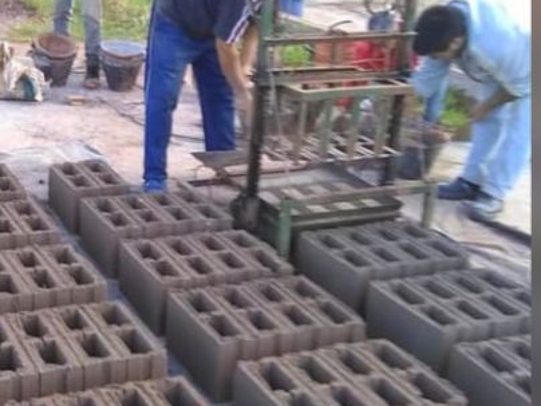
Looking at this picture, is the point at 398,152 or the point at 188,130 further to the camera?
the point at 188,130

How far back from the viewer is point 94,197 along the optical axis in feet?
17.9

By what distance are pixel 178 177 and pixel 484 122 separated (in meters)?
1.90

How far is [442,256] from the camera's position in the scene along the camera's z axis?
197 inches

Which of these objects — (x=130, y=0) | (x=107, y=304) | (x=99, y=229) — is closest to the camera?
(x=107, y=304)

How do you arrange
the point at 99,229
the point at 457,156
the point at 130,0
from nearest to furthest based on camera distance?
the point at 99,229, the point at 457,156, the point at 130,0

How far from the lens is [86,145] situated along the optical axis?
715 centimetres

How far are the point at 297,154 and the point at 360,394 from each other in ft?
5.32

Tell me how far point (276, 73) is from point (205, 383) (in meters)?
1.61

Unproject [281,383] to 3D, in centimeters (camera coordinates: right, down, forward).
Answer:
(4, 67, 385)

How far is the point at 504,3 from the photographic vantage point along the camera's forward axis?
229 inches

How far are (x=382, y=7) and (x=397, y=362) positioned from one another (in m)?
2.42

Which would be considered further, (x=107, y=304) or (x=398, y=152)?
(x=398, y=152)

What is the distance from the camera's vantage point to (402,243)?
511 centimetres

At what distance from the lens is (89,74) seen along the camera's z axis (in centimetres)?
867

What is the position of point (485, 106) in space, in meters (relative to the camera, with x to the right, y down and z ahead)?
(1.22, -0.56, 6.11)

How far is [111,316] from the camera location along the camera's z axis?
162 inches

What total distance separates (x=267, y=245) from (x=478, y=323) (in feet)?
3.44

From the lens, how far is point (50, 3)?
1166cm

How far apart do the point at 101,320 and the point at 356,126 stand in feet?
5.67

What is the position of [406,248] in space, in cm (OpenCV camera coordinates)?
(65, 22, 508)

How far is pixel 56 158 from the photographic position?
22.5 ft

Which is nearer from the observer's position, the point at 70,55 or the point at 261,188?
the point at 261,188
